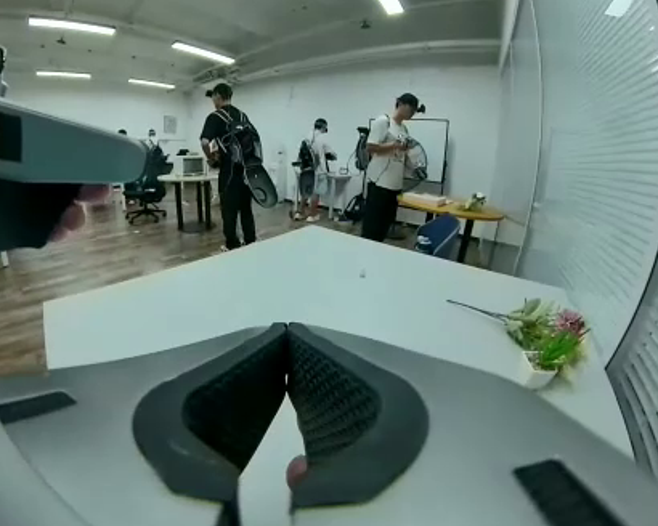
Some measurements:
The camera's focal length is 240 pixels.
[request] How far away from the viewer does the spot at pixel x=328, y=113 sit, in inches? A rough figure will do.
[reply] About 155 inches.
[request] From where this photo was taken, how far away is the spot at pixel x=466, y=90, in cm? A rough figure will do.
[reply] Depth: 279 centimeters.
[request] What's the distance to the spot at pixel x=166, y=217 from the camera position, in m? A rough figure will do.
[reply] Around 3.42 meters.
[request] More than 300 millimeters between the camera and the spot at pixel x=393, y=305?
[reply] yes
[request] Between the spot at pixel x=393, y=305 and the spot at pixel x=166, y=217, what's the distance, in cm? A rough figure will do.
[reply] It's about 410 centimeters.
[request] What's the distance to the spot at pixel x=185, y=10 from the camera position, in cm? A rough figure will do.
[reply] Maybe 217 centimeters.
